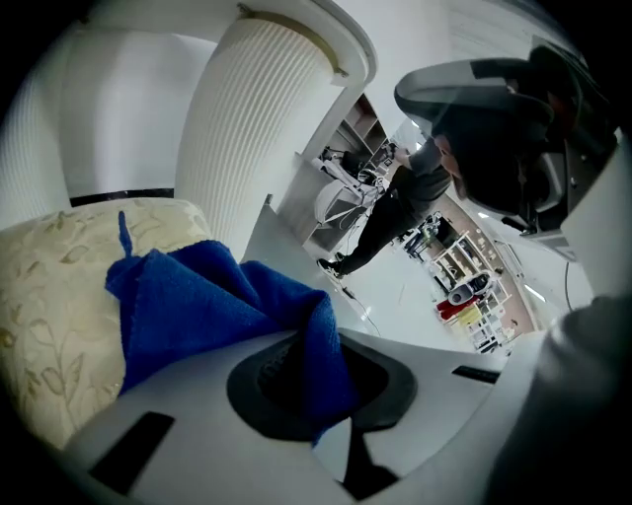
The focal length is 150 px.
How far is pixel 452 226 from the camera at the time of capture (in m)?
3.461

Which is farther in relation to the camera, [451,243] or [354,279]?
[451,243]

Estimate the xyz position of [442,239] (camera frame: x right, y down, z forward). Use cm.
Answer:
(391.7, -47.4, 374.2)

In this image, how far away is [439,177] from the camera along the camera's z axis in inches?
26.40

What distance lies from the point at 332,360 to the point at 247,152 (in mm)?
373

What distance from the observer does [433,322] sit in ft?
6.726

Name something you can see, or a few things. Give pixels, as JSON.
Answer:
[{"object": "seat", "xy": [54, 287]}, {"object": "cloth", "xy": [208, 301]}]

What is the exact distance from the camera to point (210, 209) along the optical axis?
331 mm

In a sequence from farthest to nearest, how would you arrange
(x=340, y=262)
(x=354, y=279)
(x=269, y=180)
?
(x=354, y=279)
(x=340, y=262)
(x=269, y=180)

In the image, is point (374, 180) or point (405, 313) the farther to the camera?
point (405, 313)

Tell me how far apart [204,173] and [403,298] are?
244.5cm

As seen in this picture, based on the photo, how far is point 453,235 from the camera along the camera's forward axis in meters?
3.522

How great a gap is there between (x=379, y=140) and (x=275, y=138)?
4.173 ft

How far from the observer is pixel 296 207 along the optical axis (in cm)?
103.0

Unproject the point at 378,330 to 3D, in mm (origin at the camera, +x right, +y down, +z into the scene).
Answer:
(618, 741, 1290)

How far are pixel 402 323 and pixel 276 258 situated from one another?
5.579ft

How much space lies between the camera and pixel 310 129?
2.529 feet

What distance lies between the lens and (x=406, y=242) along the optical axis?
3246 mm
